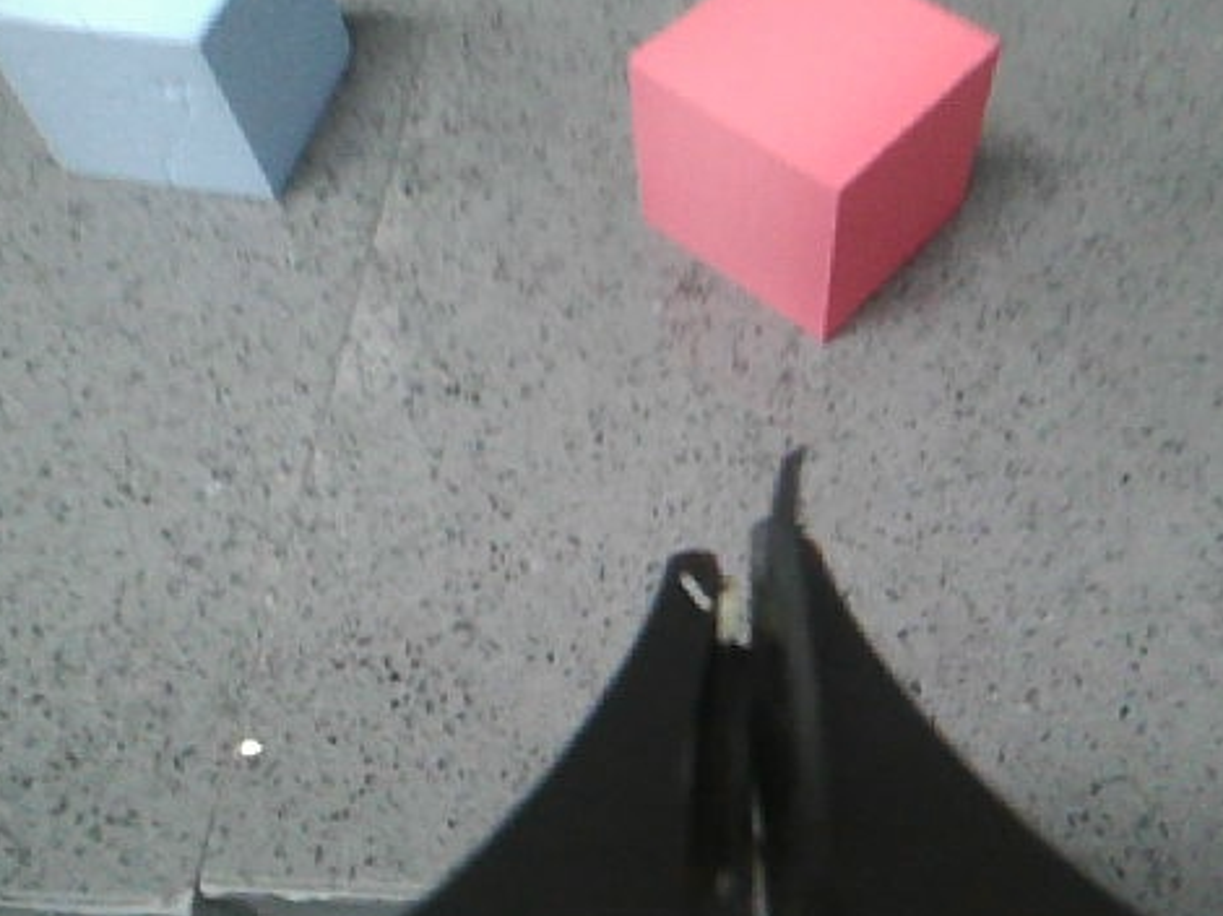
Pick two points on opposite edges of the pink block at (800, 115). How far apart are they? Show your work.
True size ≈ 8.5 cm
Endpoints: (670, 27), (948, 215)
Size in the image = sqrt((948 - 670)^2 + (215 - 27)^2) = 336 px
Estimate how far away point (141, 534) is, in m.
0.28
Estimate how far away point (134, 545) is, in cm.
28.3
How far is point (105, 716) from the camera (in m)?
0.26
